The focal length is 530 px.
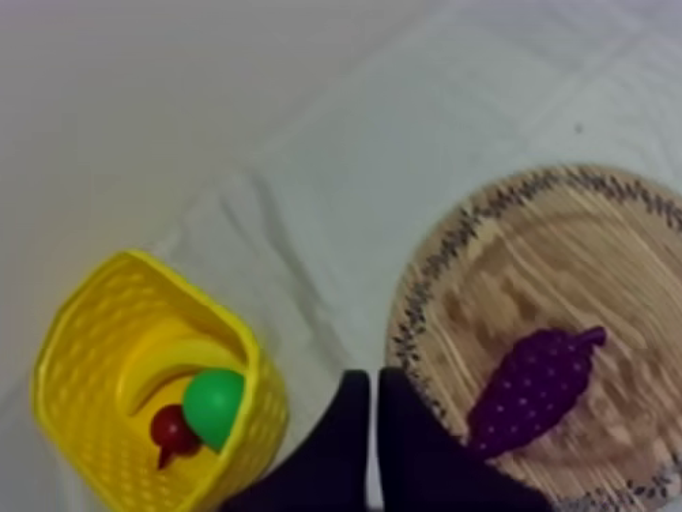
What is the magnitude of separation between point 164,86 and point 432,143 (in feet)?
0.932

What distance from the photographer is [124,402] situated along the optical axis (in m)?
0.517

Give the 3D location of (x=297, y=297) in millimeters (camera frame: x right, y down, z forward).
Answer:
(-43, 41, 522)

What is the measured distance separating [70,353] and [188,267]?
17.2cm

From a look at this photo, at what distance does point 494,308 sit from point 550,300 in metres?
0.051

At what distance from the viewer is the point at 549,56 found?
549 millimetres

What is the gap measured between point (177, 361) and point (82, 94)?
0.918 feet

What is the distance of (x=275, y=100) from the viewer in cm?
56.9

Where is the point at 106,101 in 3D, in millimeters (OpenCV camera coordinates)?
(-224, -147, 451)

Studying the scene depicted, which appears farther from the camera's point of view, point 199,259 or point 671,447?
point 199,259

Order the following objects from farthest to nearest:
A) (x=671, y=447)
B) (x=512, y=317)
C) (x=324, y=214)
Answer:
1. (x=324, y=214)
2. (x=512, y=317)
3. (x=671, y=447)

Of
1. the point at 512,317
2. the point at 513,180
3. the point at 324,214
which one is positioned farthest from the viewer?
the point at 324,214

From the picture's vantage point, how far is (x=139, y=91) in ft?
1.534

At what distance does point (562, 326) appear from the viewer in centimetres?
42.1

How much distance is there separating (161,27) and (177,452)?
39.9 cm

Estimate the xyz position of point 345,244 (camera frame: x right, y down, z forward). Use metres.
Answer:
(0.004, -0.012, 0.530)

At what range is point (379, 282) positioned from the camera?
0.500m

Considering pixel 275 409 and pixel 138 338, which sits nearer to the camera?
pixel 275 409

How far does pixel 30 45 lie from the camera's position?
1.219 feet

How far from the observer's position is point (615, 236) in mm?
435

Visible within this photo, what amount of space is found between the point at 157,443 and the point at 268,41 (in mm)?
416

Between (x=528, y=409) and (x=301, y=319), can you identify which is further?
(x=301, y=319)

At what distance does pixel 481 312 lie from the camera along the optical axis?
0.451m
